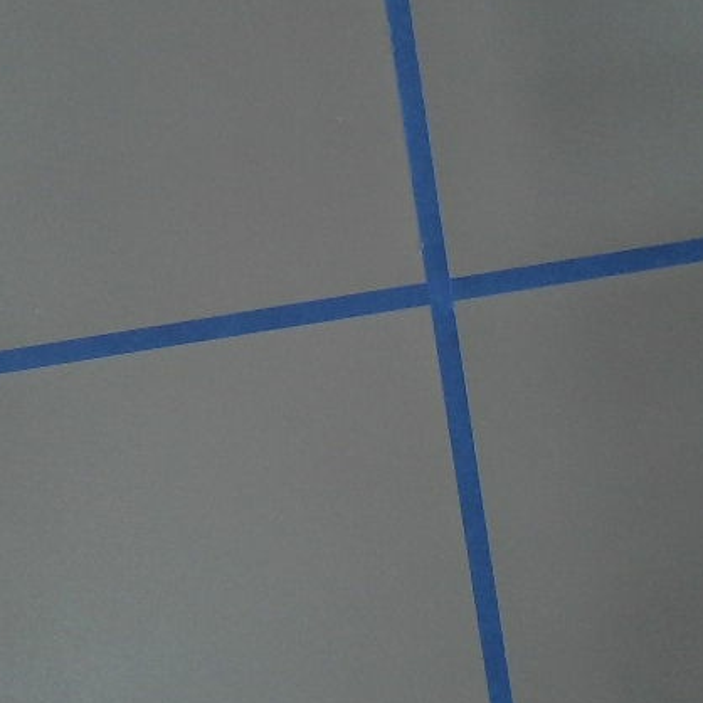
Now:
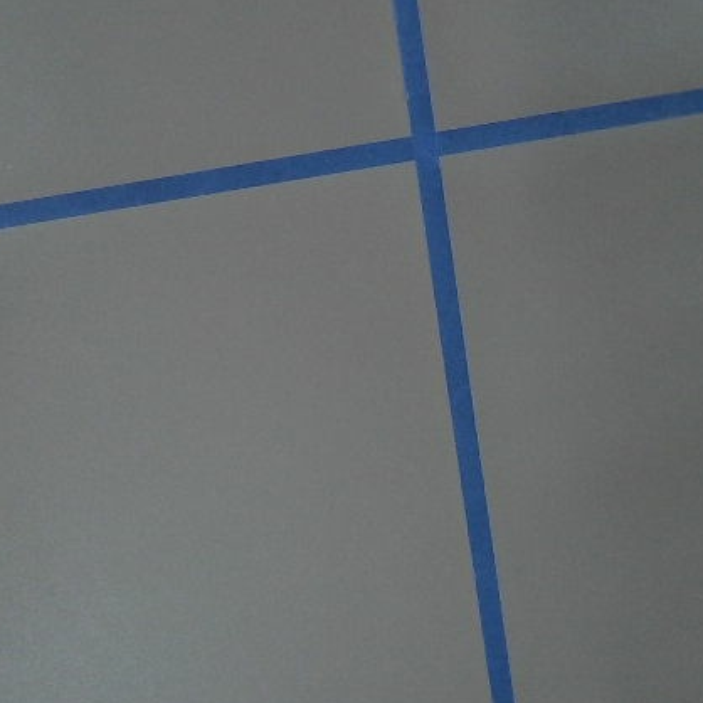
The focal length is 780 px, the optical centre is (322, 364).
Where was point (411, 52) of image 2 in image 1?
[426, 203]
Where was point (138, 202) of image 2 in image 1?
[161, 345]
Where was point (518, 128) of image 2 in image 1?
[531, 275]
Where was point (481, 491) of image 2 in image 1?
[497, 626]
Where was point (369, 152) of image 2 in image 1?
[385, 297]
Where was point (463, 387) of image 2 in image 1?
[478, 524]
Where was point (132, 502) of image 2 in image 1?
[151, 634]
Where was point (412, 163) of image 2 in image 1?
[427, 308]
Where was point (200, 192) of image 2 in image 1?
[221, 335]
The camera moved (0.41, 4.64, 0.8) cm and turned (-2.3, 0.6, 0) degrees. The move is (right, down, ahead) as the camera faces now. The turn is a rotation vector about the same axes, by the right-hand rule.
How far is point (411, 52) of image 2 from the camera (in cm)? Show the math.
Match in image 1: (426, 203)
Lens distortion: small
With the camera's turn undone = (426, 203) rotated by (2.3, -0.6, 0) degrees = (419, 170)
Parallax in y = 170 - 52 = 118 px
Pixels from centre = 170 - 364 = -194 px
Depth = (focal length * move down - pixels from centre * move ahead) / parallax = (780 * 4.64 - (-194) * 0.8) / 118 = (3619.2 - (-155.2)) / 118 = 3774.4 / 118 = 32.0 cm
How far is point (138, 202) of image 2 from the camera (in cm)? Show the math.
Match in image 1: (161, 345)
Lens distortion: small
With the camera's turn undone = (161, 345) rotated by (2.3, -0.6, 0) degrees = (152, 314)
Parallax in y = 314 - 202 = 112 px
Pixels from centre = 314 - 364 = -50 px
Depth = (focal length * move down - pixels from centre * move ahead) / parallax = (780 * 4.64 - (-50) * 0.8) / 112 = (3619.2 - (-40)) / 112 = 3659.2 / 112 = 32.7 cm
